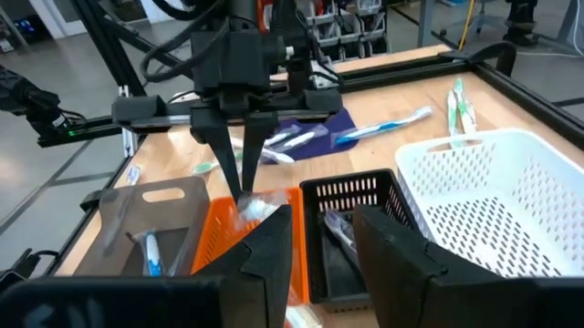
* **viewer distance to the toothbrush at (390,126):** 505 millimeters
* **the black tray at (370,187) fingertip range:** 268 millimeters
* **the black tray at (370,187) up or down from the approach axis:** down
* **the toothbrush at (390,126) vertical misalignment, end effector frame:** 59 millimeters down
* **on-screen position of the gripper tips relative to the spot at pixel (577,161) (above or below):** below
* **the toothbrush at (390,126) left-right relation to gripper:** right
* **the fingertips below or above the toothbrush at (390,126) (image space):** below
